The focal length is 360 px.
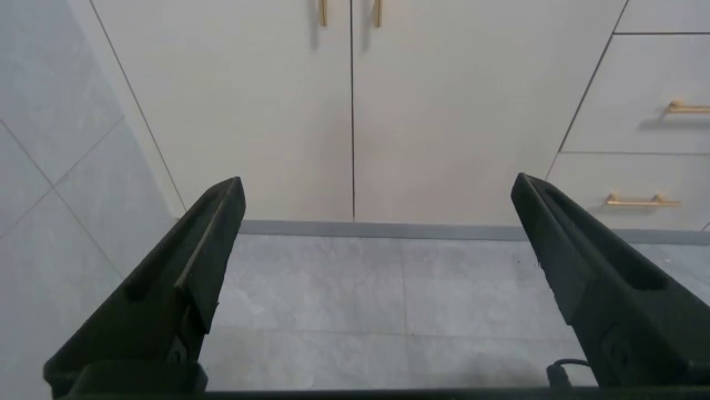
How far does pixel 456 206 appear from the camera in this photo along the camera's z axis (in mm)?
872

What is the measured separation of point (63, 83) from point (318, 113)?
16.47 inches

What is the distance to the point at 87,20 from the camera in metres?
0.594

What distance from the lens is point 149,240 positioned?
0.807 metres

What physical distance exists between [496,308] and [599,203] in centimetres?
34.4

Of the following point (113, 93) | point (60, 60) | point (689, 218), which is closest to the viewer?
point (60, 60)

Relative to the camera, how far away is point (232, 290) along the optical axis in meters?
0.911

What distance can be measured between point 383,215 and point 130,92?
1.955 ft

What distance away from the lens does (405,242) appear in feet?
3.362

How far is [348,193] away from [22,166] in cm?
57.7

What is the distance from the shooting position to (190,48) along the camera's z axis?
0.624 m

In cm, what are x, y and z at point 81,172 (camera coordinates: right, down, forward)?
(-46.2, -5.1, 61.1)

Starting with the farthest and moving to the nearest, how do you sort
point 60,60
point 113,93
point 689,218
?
point 689,218
point 113,93
point 60,60

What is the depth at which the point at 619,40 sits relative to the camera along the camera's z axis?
0.591 meters

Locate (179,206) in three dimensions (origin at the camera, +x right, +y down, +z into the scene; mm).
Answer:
(-428, 8, 890)

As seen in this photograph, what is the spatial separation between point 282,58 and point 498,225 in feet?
2.113

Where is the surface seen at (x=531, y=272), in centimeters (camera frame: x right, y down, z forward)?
(46.9, 18.2, 93.7)

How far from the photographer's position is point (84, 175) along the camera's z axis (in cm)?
61.9

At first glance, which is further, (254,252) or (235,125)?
(254,252)

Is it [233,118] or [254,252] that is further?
[254,252]

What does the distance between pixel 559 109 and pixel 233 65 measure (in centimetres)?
61.1

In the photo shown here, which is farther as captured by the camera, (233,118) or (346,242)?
(346,242)

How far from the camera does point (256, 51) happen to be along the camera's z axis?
626 millimetres
